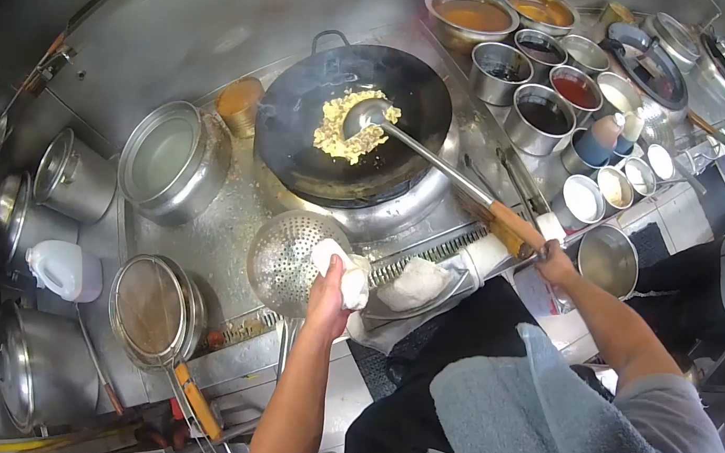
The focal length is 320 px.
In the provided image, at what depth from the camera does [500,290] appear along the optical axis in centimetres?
76.6

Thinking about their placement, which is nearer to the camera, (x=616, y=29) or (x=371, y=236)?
(x=371, y=236)

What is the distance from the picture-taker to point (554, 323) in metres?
1.309

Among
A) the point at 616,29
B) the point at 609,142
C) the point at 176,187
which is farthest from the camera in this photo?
the point at 616,29

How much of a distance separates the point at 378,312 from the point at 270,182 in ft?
1.334

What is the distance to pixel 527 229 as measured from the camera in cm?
50.8

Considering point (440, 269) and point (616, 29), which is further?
point (616, 29)

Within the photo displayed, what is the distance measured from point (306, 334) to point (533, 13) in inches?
51.22

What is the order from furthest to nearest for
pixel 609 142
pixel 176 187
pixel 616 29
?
1. pixel 616 29
2. pixel 176 187
3. pixel 609 142

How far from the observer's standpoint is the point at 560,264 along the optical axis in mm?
518

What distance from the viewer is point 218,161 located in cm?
86.3

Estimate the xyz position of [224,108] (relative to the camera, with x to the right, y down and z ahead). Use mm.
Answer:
(-424, -361, 874)

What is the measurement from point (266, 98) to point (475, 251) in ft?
1.973

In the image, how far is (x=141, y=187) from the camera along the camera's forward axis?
0.816 meters

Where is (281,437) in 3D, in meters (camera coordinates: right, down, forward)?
(-0.119, 0.284, 0.364)

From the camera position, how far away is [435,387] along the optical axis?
0.322 m

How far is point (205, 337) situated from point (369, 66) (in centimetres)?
85.3

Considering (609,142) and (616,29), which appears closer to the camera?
(609,142)

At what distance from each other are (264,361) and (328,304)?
35.5cm

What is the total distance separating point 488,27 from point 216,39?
3.354 feet

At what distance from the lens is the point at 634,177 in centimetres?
68.4

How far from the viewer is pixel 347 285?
1.599 ft

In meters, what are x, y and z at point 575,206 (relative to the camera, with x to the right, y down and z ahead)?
(0.490, -0.056, 0.633)
